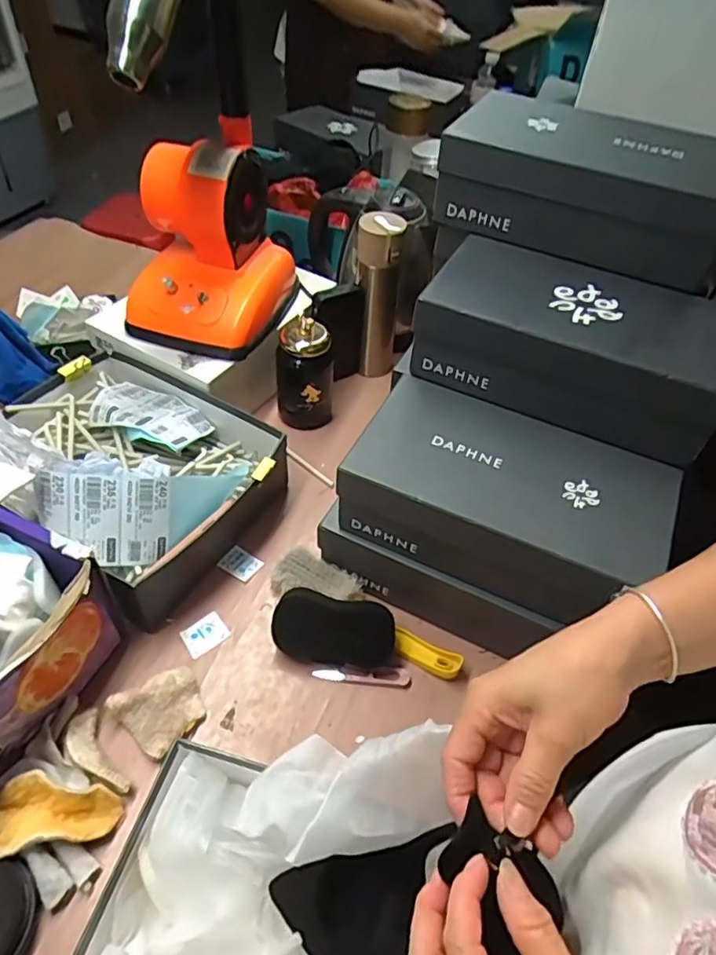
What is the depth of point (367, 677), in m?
0.624
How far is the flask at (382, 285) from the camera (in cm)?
87.9
